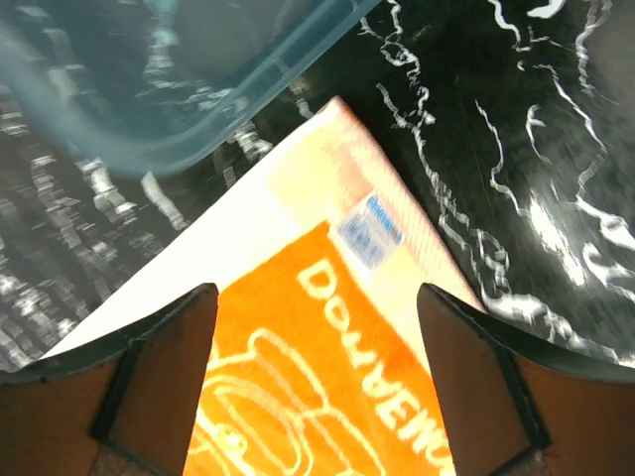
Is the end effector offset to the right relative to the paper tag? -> no
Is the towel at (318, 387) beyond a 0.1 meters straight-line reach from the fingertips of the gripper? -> yes
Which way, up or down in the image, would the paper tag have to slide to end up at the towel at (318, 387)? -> down
